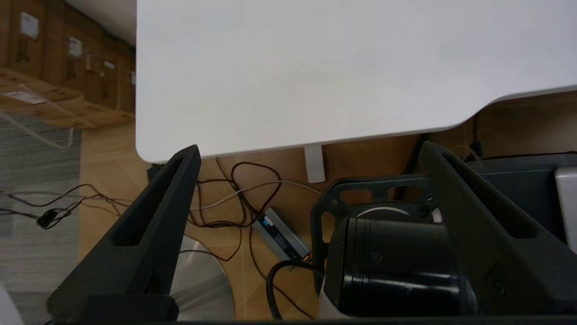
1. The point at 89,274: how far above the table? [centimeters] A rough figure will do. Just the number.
27
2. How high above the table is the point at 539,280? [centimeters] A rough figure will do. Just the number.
25
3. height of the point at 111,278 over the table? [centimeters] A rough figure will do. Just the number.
27
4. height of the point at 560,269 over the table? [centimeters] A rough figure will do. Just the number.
24
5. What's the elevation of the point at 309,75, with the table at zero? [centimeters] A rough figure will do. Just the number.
0
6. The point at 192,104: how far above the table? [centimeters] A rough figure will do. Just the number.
0
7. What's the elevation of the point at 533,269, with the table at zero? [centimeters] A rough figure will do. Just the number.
24
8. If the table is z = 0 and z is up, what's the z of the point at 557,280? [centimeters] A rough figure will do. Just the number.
25
